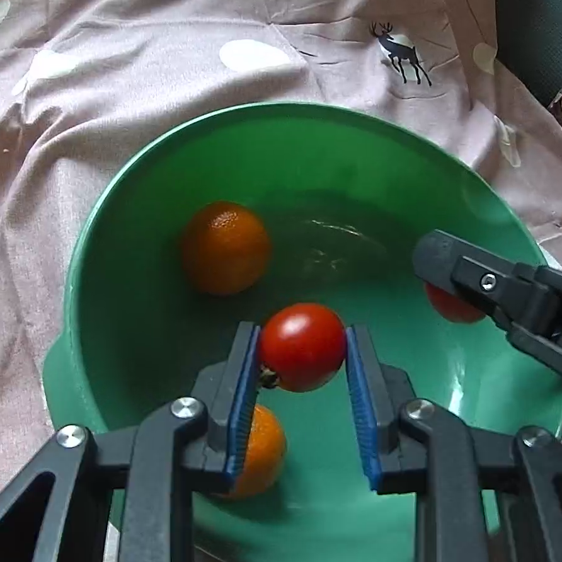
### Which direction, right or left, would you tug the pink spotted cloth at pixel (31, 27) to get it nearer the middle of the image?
right

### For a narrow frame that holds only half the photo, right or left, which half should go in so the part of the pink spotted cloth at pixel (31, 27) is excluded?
right

